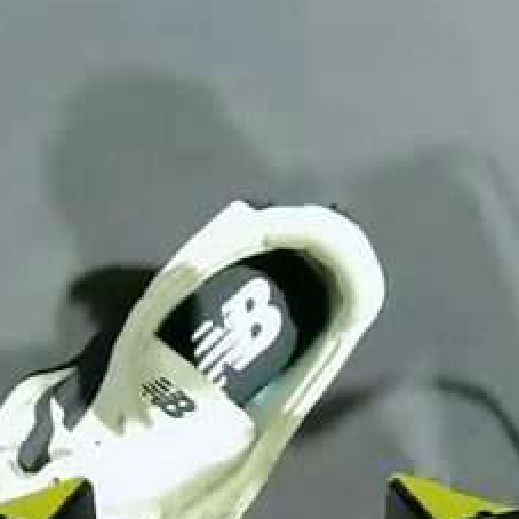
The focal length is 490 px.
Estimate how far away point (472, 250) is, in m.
0.293
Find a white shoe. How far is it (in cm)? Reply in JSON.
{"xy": [177, 433], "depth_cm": 18.2}
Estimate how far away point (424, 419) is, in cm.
29.4
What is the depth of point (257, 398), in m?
0.226
